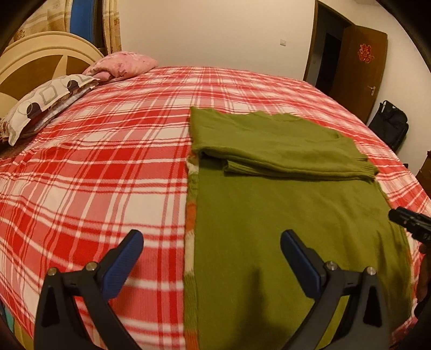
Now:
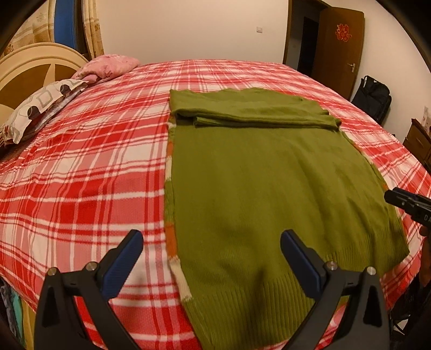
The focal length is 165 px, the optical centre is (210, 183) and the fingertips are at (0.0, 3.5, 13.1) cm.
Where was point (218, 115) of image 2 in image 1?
[257, 162]
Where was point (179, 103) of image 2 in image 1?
[203, 130]
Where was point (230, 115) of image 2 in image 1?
[271, 162]
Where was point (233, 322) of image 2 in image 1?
out of view
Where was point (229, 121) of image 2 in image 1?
[269, 170]
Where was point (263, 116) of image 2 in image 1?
[307, 165]
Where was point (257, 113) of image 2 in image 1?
[299, 159]
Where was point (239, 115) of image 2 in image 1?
[281, 162]
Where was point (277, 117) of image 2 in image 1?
[321, 167]
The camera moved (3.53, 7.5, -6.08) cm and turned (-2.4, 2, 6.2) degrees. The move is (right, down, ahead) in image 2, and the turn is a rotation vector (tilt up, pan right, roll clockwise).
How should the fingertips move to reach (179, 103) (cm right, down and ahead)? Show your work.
Same point in image 1: (203, 130)
Lens distortion: too large to triangulate
Depth by eye ≈ 30.2 cm
Right of the camera ≈ -6.3 cm
Down from the camera ≈ -16.2 cm
Offset = (right, down, depth) - fingertips = (-6.3, -16.2, 30.2) - (0.0, 3.5, 13.1) = (-6.3, -19.7, 17.1) cm
Would the fingertips close on that exact spot? no
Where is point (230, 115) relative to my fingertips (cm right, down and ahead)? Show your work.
Same point in image 1: (271, 162)
Lens distortion: too large to triangulate
Depth by eye ≈ 27.0 cm
Right of the camera ≈ 3.4 cm
Down from the camera ≈ -12.0 cm
Offset = (right, down, depth) - fingertips = (3.4, -12.0, 27.0) - (0.0, 3.5, 13.1) = (3.4, -15.5, 13.9) cm
Would the fingertips close on that exact spot? no
